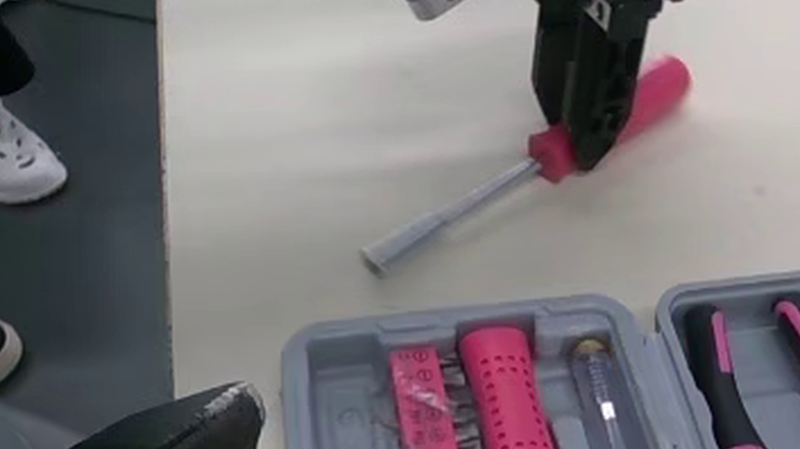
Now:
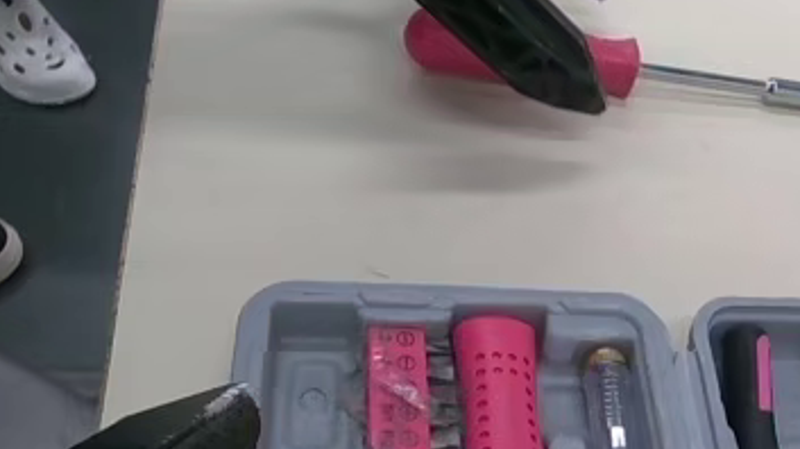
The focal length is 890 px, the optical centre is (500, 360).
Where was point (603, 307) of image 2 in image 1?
[580, 306]
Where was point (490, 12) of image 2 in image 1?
moved
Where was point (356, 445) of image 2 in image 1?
[394, 448]
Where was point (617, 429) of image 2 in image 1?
[606, 404]
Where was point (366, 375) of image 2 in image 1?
[392, 390]
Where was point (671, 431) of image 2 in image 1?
[651, 399]
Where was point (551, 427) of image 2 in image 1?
[552, 411]
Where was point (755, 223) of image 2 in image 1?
[699, 220]
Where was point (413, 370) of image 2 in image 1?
[431, 380]
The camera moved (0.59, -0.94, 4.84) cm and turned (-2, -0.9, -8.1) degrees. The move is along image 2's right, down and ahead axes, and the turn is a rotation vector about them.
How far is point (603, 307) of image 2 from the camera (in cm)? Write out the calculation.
In image 1: (580, 306)
Lens distortion: small
Without the rotation = (580, 306) rotated by (2, 0.9, 8.1) degrees = (603, 288)
Disparity in y = 288 - 307 = -19 px
Pixels from centre = 288 - 360 = -72 px
Depth = (focal length * move down - pixels from centre * move ahead) / disparity = (890 * (-0.94) - (-72) * 4.84) / (-19) = (-836.6 - (-348.48)) / (-19) = -488.12 / (-19) = 25.7 cm
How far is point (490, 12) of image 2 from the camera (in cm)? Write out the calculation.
In image 1: it moved, so can't triangulate
Estimated depth ~ 28.4 cm
